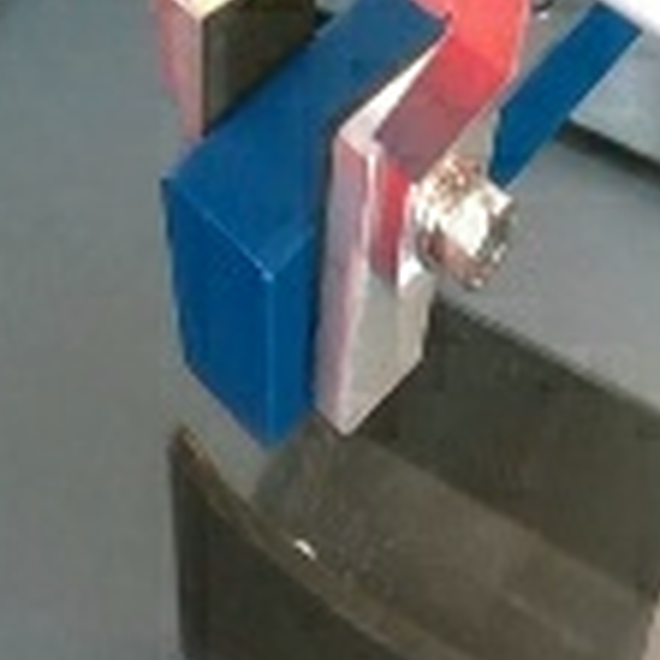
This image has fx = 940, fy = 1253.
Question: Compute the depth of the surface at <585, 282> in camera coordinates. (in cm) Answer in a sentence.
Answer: From the viewpoint of this photo, the surface at <585, 282> is 36.0cm away.

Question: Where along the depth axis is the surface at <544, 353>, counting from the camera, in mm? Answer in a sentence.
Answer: The surface at <544, 353> has a depth from the camera of 289mm.

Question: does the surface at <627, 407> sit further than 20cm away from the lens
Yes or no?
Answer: Yes

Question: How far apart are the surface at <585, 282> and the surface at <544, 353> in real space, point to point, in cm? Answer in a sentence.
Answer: The estimated distance from the surface at <544, 353> to the surface at <585, 282> is 8.0cm.

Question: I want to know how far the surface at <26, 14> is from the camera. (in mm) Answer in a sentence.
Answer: The distance between the lens and the surface at <26, 14> is 420mm.

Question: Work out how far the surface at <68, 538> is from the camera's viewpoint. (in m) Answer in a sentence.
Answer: Looking through the camera, the surface at <68, 538> is about 0.283m away.

